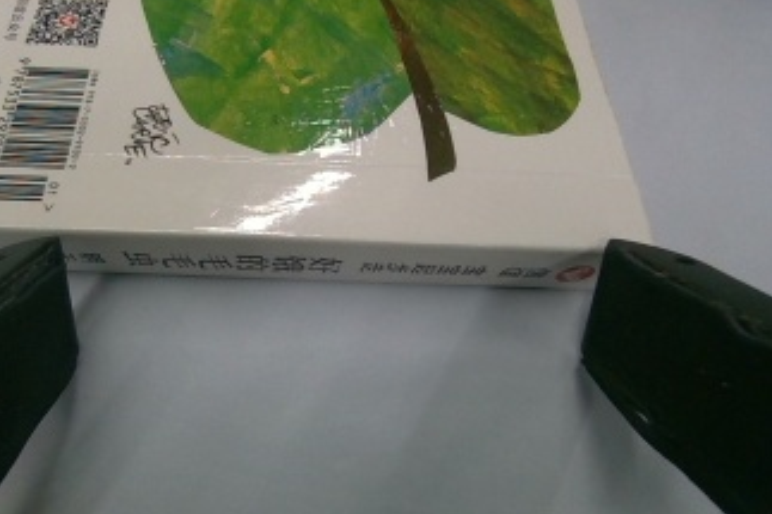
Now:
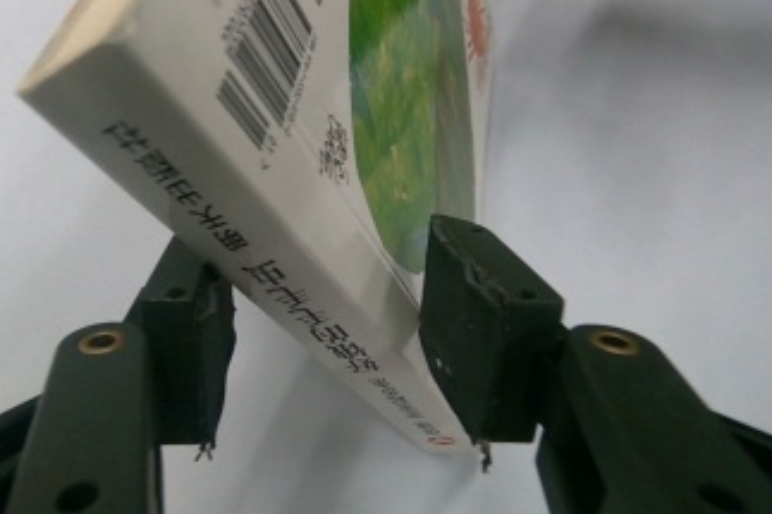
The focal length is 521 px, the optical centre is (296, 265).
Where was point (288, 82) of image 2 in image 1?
moved
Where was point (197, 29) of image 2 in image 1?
moved
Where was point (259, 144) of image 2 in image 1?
moved
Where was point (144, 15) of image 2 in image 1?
moved
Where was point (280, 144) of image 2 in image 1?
moved
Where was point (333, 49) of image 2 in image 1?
moved
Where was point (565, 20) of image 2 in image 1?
out of view
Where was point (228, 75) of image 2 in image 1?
moved
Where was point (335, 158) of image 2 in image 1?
moved
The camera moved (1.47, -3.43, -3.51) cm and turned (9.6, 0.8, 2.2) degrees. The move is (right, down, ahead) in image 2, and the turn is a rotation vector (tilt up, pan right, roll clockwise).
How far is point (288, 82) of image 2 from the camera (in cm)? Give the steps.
Match in image 1: it moved, so can't triangulate
Depth by eye ≈ 7.9 cm
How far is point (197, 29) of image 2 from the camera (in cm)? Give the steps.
Match in image 1: it moved, so can't triangulate
Depth by eye ≈ 6.3 cm
